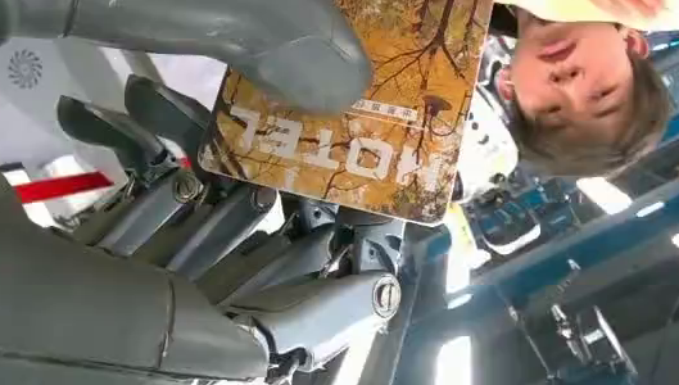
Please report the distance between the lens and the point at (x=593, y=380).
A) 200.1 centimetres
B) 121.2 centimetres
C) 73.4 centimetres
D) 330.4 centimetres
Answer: A) 200.1 centimetres
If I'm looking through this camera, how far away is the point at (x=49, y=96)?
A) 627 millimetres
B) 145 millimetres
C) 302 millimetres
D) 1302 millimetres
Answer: D) 1302 millimetres
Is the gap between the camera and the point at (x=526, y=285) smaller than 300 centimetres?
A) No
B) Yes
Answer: A) No
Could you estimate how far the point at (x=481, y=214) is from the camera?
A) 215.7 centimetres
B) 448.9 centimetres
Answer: A) 215.7 centimetres
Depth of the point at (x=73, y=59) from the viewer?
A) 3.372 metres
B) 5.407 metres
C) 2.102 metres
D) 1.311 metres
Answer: D) 1.311 metres
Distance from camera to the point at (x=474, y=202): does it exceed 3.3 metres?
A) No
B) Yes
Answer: A) No
